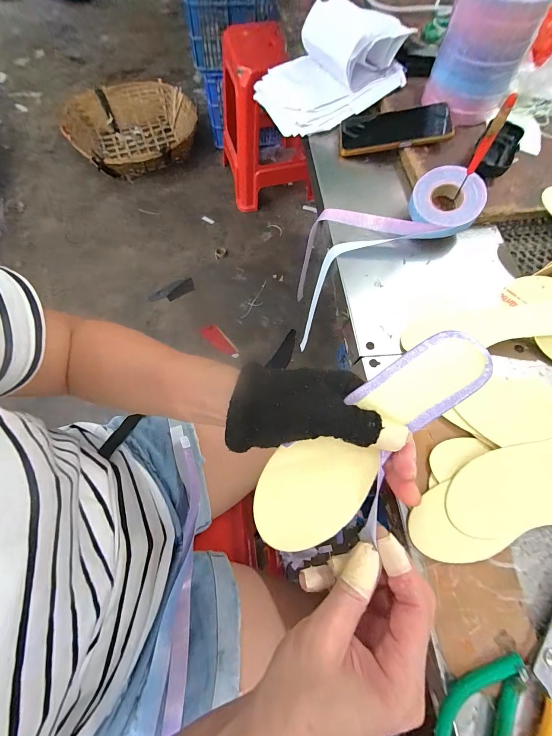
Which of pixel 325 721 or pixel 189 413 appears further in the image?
pixel 189 413

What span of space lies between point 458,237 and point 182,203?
1354 millimetres

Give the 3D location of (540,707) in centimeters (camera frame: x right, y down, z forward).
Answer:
(20.3, 26.1, 22.8)

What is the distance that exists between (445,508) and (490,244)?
34.3 centimetres

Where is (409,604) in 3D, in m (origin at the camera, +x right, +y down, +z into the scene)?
(0.073, 0.129, 0.162)

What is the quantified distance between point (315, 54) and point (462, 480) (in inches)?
27.76

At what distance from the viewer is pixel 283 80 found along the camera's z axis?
514 mm

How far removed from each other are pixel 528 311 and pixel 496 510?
219 millimetres

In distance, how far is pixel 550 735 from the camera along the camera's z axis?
0.704ft

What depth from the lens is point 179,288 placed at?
4.082 ft

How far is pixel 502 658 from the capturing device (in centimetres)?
23.7

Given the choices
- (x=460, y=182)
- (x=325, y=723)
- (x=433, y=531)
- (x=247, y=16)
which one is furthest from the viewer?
(x=247, y=16)

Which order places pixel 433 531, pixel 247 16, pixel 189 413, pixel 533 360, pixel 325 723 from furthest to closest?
pixel 247 16 > pixel 533 360 > pixel 433 531 > pixel 189 413 > pixel 325 723

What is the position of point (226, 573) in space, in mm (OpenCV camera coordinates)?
(-65, 270, 390)

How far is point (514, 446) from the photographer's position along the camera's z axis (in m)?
0.292

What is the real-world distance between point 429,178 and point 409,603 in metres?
0.464

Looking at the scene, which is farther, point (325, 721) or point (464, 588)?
point (464, 588)

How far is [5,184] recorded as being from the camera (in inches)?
55.88

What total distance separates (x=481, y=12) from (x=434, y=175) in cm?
21.6

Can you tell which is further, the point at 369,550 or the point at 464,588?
the point at 464,588

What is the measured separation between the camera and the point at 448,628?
9.65 inches

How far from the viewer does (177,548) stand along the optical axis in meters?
0.358

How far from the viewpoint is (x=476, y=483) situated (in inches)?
11.13
